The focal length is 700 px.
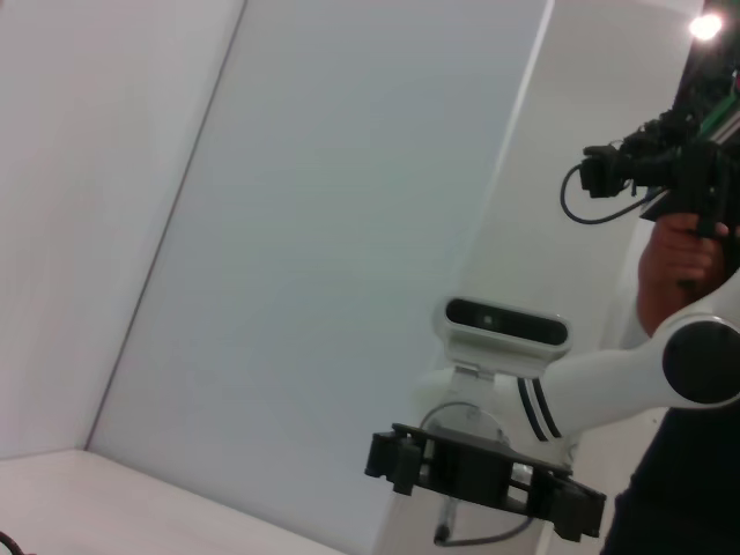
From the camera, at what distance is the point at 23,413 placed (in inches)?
29.57

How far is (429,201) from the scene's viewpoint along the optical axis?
0.916 metres

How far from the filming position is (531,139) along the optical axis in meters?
2.154

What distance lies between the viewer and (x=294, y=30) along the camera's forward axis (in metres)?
0.980

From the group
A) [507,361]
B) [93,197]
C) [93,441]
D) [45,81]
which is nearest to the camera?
[507,361]

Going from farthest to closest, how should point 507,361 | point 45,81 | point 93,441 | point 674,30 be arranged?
1. point 674,30
2. point 93,441
3. point 45,81
4. point 507,361

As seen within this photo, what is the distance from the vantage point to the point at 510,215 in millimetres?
2129

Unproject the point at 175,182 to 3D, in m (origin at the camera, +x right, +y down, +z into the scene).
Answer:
(-0.249, -0.132, 0.943)

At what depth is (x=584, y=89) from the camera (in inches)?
84.80

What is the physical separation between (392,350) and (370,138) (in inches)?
11.26

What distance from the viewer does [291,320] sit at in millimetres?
908

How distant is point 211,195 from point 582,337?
4.606 ft

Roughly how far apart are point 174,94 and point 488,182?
0.410 m

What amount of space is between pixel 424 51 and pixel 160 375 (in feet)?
1.817

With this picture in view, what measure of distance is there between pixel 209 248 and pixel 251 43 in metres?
0.294

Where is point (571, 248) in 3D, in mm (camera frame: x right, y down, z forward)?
(619, -97, 2092)

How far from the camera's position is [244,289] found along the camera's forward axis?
0.925 m

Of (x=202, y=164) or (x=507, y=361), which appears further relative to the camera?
(x=202, y=164)

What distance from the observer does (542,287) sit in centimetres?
208.2

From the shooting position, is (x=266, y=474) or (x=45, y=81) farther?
(x=266, y=474)

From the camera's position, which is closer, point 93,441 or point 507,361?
point 507,361

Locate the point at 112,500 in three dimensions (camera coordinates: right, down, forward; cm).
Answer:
(-25.8, 22.7, 73.5)

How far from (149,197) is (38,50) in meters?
0.280
